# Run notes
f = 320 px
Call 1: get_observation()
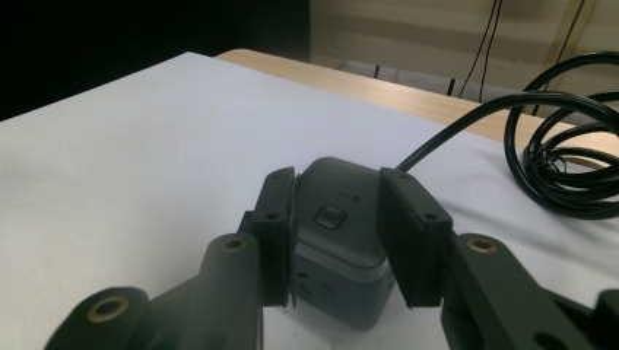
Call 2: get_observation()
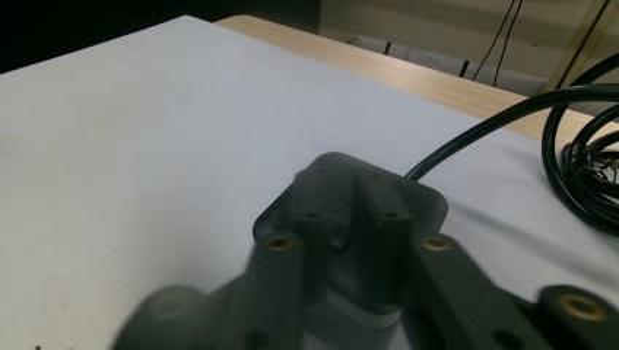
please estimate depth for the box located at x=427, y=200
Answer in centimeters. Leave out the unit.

12.3

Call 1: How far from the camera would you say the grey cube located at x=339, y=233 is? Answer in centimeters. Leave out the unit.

13.7

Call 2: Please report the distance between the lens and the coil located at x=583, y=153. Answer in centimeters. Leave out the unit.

19.6

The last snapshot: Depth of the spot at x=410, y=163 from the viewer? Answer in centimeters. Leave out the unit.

22.0

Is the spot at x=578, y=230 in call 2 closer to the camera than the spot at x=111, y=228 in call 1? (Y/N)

Y

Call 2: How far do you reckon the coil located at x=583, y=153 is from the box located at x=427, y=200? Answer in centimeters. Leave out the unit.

14.6

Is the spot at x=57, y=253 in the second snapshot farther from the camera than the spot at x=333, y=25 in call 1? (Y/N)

N

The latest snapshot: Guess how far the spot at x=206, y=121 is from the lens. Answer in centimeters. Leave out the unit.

26.8

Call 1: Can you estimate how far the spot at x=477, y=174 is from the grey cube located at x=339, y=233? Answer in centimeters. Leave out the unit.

15.9

